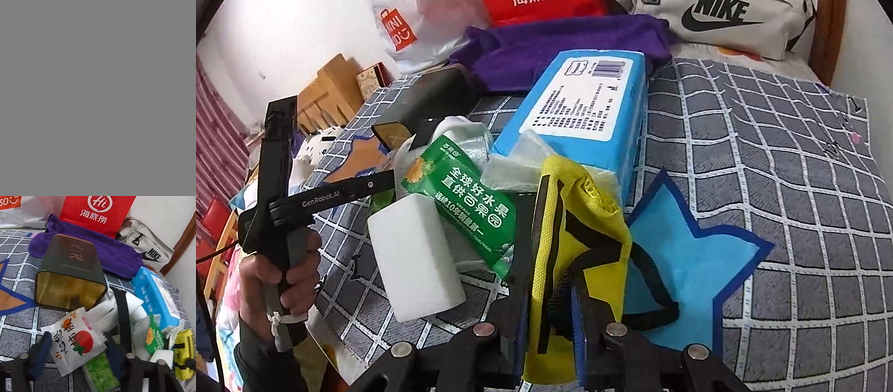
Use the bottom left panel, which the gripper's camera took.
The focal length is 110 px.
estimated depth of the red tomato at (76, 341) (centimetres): 10.0
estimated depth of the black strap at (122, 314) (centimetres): 13.4
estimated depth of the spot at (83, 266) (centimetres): 12.7
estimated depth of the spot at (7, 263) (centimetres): 15.0
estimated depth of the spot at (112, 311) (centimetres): 13.1
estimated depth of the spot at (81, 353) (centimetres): 9.4
